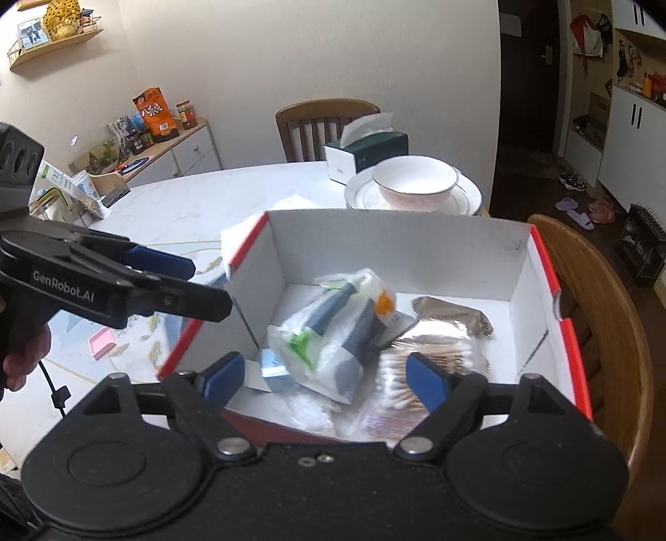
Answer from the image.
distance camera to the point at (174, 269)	9.0 in.
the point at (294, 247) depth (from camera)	13.6 in.
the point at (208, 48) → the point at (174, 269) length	52.2 in.
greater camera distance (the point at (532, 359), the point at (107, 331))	The point at (107, 331).
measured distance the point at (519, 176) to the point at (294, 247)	95.2 in.
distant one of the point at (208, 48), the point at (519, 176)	The point at (519, 176).
